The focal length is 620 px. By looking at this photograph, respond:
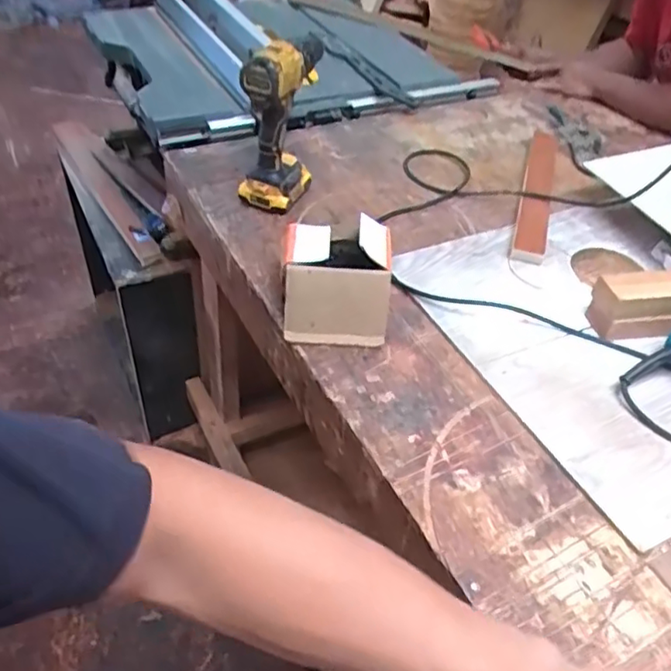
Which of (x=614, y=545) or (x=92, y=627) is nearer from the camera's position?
(x=614, y=545)

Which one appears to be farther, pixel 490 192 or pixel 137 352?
pixel 137 352

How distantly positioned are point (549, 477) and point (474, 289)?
11.82 inches

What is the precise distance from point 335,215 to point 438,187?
7.10 inches

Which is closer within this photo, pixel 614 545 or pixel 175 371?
pixel 614 545

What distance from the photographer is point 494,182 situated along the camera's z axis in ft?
3.436

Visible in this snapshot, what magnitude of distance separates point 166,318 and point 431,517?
36.28 inches

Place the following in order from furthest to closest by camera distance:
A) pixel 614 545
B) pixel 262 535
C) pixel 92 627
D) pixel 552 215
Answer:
pixel 92 627 > pixel 552 215 > pixel 614 545 > pixel 262 535

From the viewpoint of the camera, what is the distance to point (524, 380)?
725 mm

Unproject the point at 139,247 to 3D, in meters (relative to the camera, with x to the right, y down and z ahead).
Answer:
(-0.406, -0.182, 1.279)

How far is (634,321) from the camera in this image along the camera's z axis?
29.75 inches

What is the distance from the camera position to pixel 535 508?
608 millimetres

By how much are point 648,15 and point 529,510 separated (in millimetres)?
1237

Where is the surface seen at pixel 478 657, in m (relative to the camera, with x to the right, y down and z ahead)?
(0.074, 0.166, 0.320)

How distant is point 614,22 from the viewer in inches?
95.12

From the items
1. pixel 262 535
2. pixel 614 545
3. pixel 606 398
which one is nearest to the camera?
pixel 262 535

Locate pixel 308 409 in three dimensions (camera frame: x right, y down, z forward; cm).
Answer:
(-3.4, 9.5, 79.2)

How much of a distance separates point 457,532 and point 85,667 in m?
1.039

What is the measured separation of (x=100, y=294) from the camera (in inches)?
81.60

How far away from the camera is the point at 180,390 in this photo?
1.485m

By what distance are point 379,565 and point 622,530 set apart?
38.0 centimetres

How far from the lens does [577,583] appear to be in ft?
1.840

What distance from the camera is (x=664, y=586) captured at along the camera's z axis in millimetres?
561
